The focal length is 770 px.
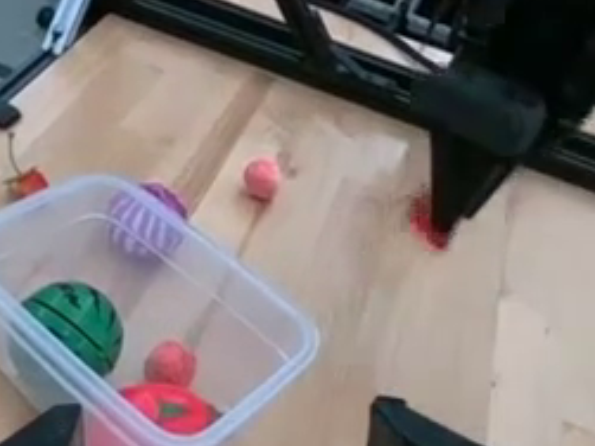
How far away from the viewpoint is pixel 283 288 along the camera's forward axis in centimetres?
53.4

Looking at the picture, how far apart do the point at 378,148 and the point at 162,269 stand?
1.071ft

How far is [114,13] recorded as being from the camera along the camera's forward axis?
2.498 ft

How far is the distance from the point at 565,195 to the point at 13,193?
19.16 inches

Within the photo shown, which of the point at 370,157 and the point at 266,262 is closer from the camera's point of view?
the point at 266,262

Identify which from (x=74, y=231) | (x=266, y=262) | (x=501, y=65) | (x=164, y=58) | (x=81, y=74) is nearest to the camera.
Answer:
(x=501, y=65)

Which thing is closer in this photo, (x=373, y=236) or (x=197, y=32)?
(x=373, y=236)

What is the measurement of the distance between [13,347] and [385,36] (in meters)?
0.631

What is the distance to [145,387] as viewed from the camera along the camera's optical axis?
376 millimetres

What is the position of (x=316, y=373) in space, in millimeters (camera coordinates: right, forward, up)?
(11, 484, -94)

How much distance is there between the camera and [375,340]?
0.523 m

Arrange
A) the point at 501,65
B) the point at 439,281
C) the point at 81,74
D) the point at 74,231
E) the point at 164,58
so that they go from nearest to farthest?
the point at 501,65, the point at 74,231, the point at 439,281, the point at 81,74, the point at 164,58

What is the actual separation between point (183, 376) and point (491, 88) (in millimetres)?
211

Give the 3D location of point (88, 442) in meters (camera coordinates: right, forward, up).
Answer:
(-0.101, 0.354, -0.106)

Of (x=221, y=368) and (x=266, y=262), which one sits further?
(x=266, y=262)

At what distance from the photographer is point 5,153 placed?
552mm

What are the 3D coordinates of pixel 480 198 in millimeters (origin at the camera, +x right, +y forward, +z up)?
(94, 438, 12)

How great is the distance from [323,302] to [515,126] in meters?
0.219

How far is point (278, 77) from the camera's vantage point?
762 millimetres

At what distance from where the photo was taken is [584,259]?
0.673 m

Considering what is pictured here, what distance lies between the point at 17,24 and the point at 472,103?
2.225 metres

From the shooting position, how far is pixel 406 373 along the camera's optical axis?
1.670 ft

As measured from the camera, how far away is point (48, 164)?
558mm
